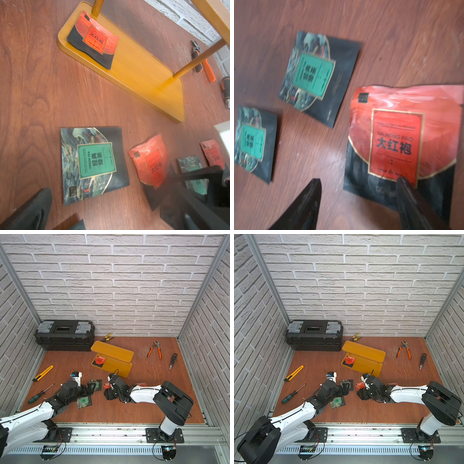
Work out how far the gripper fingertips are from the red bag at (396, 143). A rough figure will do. 0.04 meters
